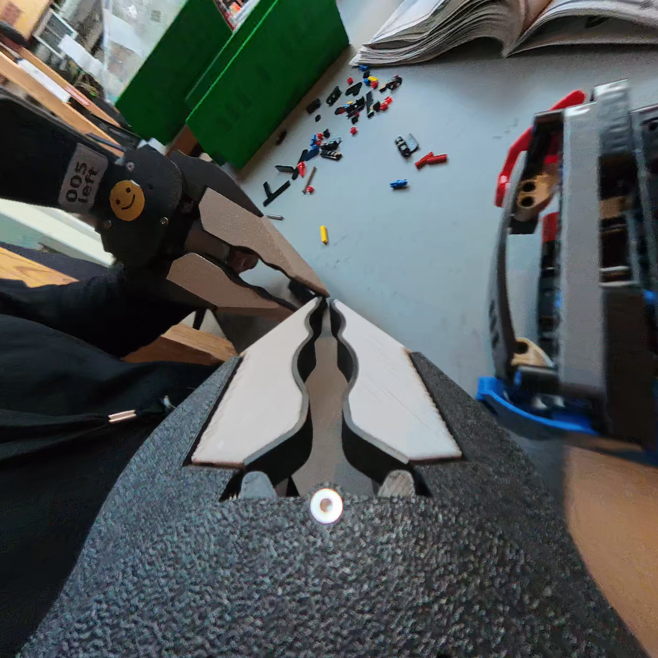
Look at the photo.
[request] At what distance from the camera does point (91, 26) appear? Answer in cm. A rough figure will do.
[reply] 388 centimeters
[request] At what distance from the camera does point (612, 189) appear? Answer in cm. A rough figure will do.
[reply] 9 centimeters
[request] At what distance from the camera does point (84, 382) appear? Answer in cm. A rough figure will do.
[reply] 22 centimeters
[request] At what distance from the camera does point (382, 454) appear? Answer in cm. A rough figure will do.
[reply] 7 centimeters
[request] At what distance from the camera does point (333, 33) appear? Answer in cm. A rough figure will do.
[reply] 42 centimeters
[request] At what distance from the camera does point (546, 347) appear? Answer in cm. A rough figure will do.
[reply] 10 centimeters
